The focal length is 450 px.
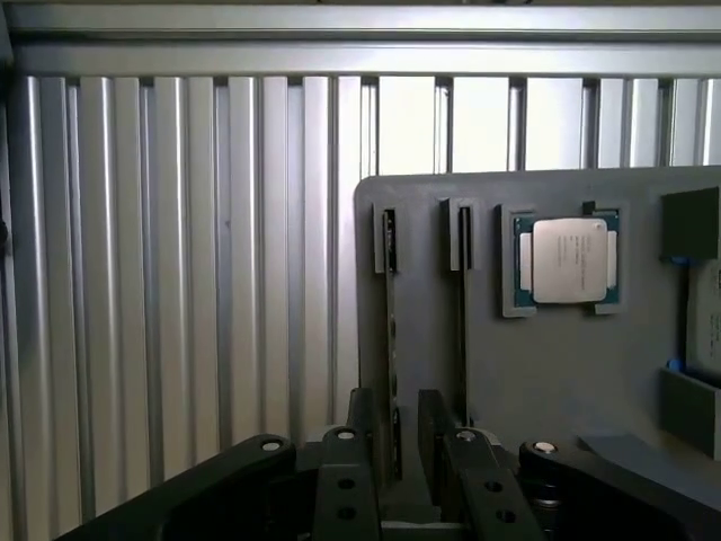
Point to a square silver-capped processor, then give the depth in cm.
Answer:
(569,259), 22.0 cm

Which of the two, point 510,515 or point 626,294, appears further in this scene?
point 626,294

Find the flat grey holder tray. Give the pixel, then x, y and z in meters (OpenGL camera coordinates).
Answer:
[541,373], at (0.098, -0.053, -0.238)

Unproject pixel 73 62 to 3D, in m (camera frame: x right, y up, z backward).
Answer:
(-0.157, 0.117, -0.241)

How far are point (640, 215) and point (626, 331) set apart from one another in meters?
0.062

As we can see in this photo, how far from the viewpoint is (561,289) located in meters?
0.222

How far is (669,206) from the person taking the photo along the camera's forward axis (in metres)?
0.225

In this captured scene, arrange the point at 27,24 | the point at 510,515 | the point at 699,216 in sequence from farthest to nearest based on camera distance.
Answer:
the point at 27,24
the point at 699,216
the point at 510,515

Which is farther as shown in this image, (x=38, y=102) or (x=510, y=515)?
(x=38, y=102)

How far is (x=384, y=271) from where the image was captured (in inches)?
8.49

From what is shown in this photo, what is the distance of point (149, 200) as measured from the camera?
0.809 feet

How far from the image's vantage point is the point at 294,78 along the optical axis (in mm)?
243

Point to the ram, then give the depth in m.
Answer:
(391,317), 0.221 m

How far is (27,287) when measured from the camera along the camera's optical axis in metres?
0.249

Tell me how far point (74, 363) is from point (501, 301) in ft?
0.785

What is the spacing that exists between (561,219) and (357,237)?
10.4 centimetres

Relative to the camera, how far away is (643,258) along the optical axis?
0.234 meters

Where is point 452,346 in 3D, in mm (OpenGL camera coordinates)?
(50, -38, -238)

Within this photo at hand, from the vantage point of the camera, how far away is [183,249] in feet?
0.811

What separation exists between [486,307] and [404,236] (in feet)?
0.188
